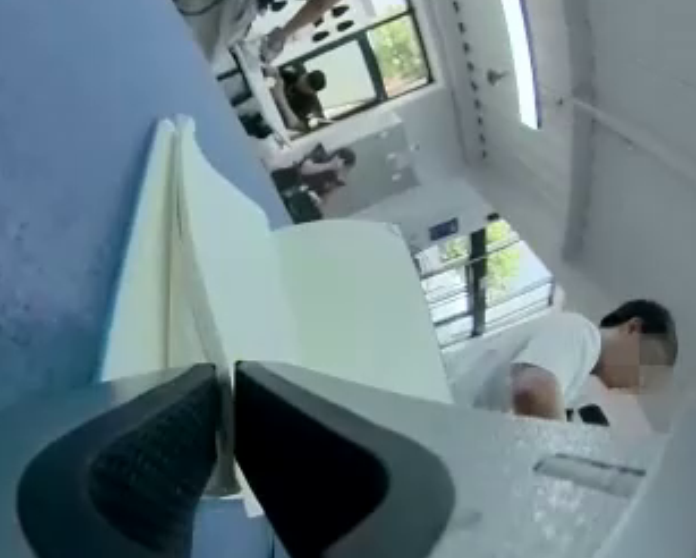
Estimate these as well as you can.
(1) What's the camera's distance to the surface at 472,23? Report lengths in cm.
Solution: 325.9 cm.
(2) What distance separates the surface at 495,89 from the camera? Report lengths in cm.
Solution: 367.8 cm.
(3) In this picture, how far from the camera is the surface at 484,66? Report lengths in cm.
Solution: 361.5 cm.
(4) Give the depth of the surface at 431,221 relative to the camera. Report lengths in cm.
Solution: 566.7 cm.
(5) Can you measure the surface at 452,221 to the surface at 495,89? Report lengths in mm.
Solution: 2389 mm.
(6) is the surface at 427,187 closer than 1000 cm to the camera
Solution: Yes.
